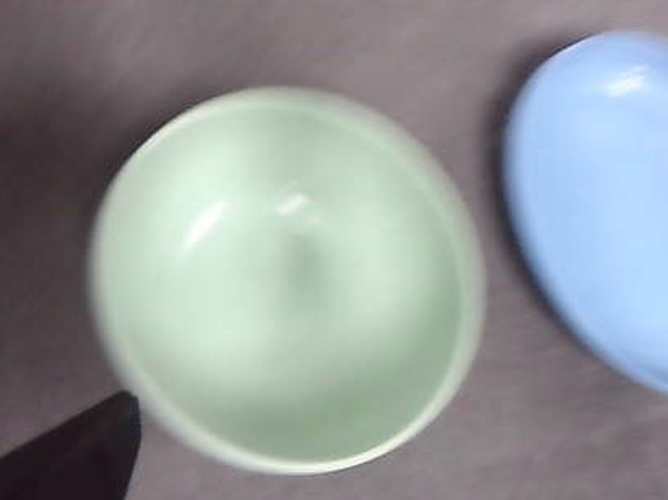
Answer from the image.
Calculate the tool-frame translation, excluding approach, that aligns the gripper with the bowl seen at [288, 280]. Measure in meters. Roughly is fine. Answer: Aligning the claw with the bowl seen at [288, 280] in the end effector's frame takes 0.06 meters to the left and 0.06 meters down.
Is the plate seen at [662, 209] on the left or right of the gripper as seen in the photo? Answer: Right, no doubt.
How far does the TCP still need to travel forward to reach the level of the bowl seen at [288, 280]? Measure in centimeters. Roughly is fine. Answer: Roughly 19 centimeters ahead of the tips.
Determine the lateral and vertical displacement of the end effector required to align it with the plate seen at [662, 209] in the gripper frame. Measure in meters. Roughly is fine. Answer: You'd move 0.13 meters to the right and 0.06 meters down.
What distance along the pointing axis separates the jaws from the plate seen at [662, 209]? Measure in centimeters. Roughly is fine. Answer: About 29 centimeters, forward only.
